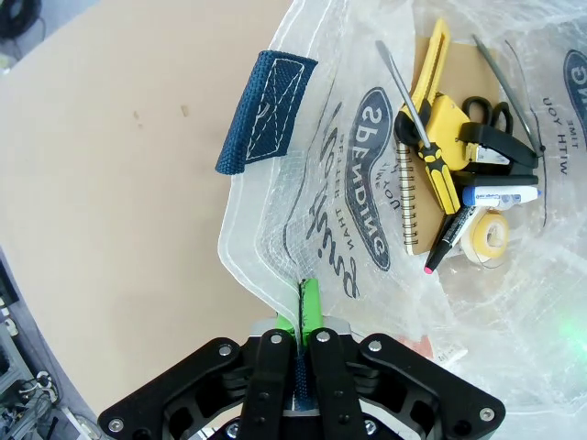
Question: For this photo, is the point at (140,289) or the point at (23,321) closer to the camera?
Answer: The point at (140,289).

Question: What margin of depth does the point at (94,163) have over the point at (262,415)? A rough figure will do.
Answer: ~266 mm.

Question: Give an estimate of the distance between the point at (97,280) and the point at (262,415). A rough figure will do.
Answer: ~383 mm.

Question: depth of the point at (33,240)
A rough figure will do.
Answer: ~363 mm.

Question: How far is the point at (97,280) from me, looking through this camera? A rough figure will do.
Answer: ~371 mm.

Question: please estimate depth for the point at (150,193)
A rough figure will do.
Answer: ~346 mm.

